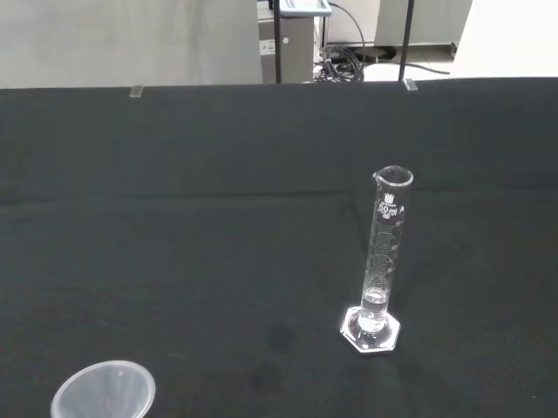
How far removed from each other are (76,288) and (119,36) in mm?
1548

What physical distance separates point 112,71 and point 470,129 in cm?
154.3

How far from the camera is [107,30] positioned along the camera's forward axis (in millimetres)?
1900

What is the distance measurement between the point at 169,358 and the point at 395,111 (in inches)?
23.08

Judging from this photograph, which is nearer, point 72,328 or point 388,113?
point 72,328

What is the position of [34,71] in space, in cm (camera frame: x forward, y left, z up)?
(197.6, 90.7, 50.9)

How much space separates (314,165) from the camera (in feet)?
2.58

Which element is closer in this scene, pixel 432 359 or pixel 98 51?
pixel 432 359

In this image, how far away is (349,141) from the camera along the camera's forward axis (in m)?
0.84

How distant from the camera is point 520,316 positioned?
0.57 meters

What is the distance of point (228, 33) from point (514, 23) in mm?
1005

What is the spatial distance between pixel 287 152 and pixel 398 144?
177 millimetres

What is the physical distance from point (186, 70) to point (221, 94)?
119.0cm

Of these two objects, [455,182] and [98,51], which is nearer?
[455,182]

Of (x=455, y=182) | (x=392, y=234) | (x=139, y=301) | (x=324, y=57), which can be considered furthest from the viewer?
(x=324, y=57)

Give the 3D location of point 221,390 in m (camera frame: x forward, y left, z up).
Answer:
(0.499, 0.056, -0.169)

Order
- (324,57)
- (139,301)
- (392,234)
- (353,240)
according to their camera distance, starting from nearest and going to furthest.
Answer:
(392,234) → (139,301) → (353,240) → (324,57)

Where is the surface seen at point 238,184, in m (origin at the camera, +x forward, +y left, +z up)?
(0.751, 0.061, 0.037)

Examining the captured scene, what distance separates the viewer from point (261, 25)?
211.7 centimetres

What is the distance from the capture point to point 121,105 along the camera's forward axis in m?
0.92

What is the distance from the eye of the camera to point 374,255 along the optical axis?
0.48 metres

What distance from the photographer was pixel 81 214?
2.285 feet

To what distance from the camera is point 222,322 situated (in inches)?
22.05
